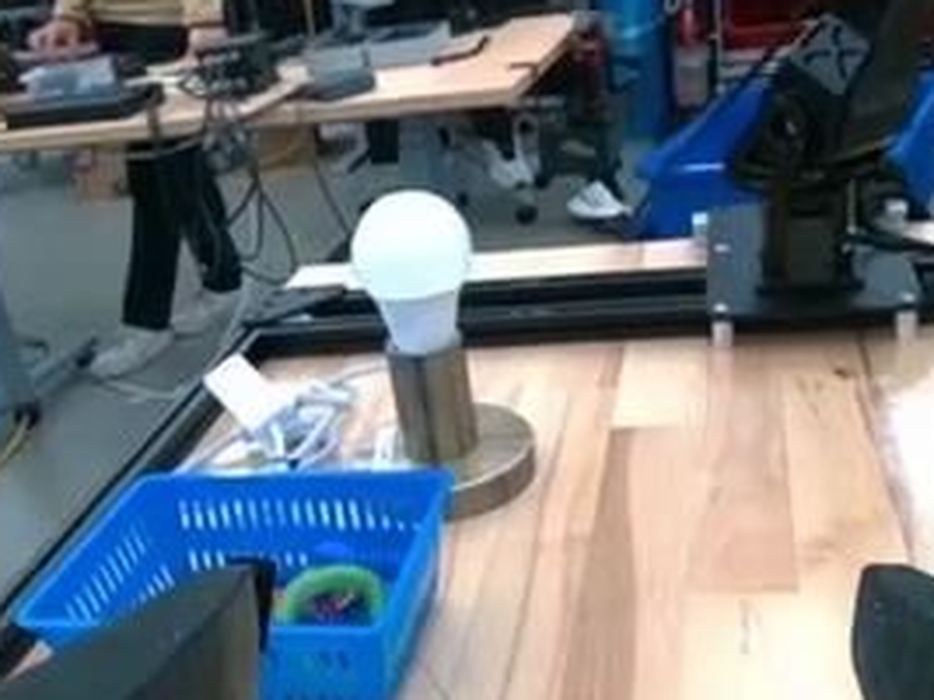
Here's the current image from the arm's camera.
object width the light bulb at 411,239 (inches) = 2.0
